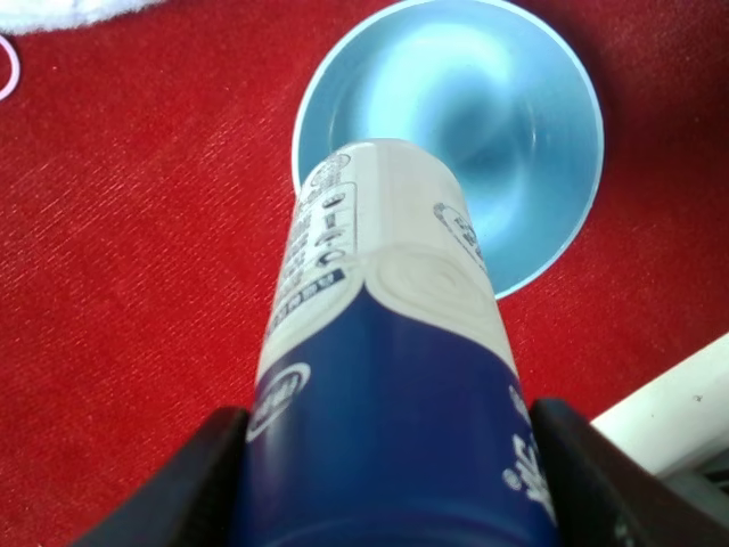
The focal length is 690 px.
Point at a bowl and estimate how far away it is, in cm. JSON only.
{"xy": [472, 80], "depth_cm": 29.7}
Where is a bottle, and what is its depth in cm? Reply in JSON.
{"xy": [388, 435], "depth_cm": 8.6}
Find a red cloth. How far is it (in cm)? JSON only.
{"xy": [148, 122], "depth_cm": 29.7}
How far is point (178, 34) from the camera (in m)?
0.287
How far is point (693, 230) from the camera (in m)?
0.330
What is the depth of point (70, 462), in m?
0.344
